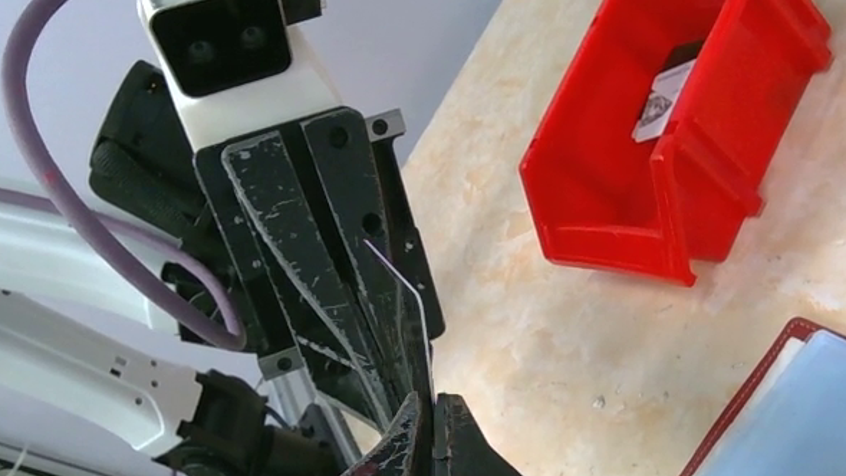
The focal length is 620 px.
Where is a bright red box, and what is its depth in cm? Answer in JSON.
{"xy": [609, 184], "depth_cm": 40.5}
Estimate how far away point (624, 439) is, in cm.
33.3
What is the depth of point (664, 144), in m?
0.286
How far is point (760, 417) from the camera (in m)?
0.268
